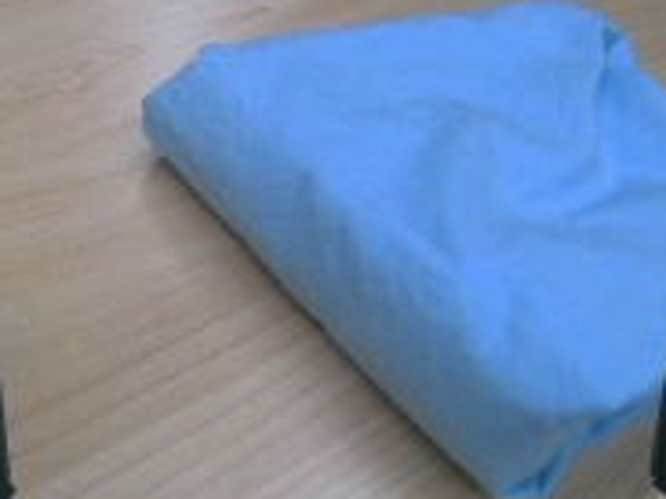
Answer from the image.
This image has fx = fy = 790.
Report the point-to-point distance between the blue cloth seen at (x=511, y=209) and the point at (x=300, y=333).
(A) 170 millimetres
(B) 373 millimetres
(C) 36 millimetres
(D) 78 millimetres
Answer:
D
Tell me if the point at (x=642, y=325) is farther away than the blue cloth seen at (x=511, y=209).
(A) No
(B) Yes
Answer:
A
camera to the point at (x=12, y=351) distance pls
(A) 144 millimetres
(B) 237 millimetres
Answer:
B
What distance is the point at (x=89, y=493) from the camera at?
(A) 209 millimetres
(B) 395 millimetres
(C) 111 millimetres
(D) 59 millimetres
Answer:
A
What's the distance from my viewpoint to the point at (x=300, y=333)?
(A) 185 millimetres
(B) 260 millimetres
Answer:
B
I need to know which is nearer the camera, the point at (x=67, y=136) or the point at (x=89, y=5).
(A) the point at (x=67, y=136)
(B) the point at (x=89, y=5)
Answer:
A
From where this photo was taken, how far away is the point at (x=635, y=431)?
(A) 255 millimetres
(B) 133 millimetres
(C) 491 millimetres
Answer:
A
